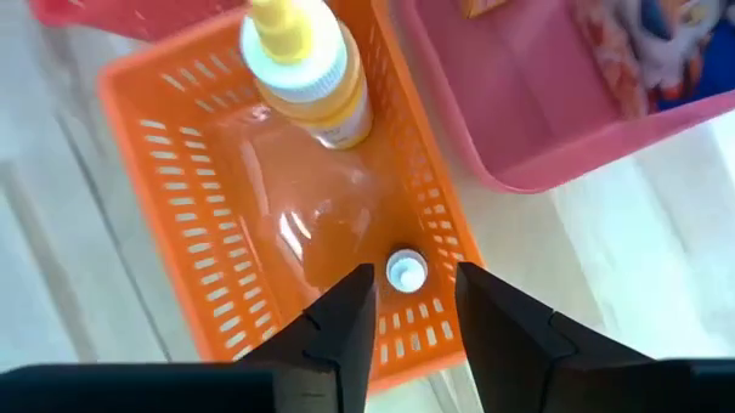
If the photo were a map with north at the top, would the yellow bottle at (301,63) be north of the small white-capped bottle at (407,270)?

Yes

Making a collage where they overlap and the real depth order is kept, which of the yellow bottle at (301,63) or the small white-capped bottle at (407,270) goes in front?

The yellow bottle

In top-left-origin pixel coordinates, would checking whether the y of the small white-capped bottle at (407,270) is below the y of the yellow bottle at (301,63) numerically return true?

No

